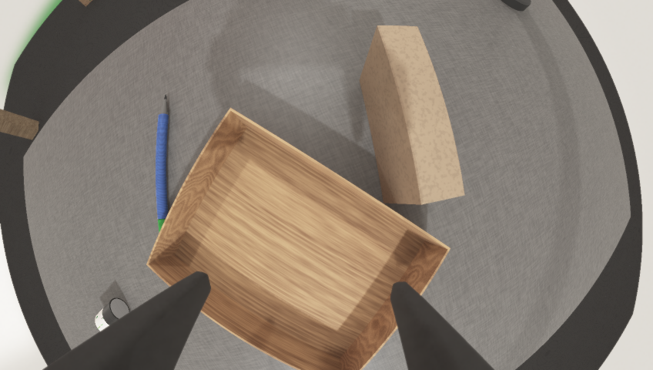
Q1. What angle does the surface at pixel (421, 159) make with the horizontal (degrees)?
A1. 0°

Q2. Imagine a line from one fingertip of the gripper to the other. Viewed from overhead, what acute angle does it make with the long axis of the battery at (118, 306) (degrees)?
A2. 38°

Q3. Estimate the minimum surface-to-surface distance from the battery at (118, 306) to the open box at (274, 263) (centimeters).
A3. 10.1 centimeters

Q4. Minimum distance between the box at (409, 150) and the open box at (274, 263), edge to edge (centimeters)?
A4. 0.6 centimeters

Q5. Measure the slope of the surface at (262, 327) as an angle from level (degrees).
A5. 90°

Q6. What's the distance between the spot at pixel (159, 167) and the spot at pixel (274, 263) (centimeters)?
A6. 12.5 centimeters

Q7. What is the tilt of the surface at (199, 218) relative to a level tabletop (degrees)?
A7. 0°

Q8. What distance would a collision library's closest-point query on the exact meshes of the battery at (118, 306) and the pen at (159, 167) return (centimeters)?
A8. 10.6 centimeters

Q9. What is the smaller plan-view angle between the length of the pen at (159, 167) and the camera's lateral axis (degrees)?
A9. 85°

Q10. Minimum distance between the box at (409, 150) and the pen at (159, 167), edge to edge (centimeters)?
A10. 17.0 centimeters

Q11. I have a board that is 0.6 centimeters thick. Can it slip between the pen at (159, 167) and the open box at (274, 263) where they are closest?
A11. yes

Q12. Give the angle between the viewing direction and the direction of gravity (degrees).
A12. 4°

